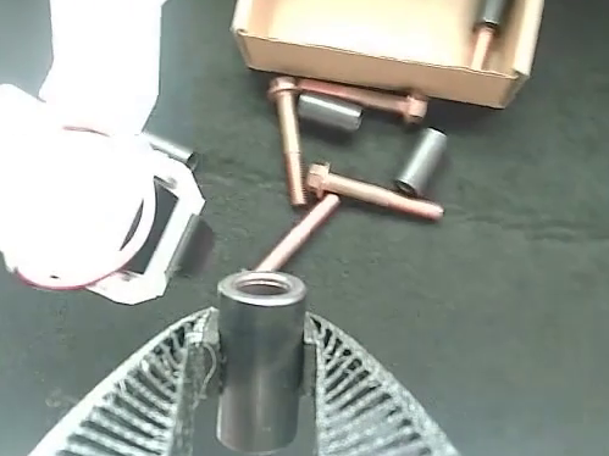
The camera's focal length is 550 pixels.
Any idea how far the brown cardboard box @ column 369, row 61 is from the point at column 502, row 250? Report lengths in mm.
Roughly 122 mm.
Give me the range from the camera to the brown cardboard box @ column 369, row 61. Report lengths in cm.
Estimated at 29.5 cm.
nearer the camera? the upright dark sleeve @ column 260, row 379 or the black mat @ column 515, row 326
Closer: the upright dark sleeve
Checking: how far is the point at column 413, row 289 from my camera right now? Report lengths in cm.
Somewhere near 30.5 cm.
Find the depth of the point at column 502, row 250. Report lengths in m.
Somewhere near 0.304 m.
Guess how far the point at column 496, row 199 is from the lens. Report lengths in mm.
310 mm.
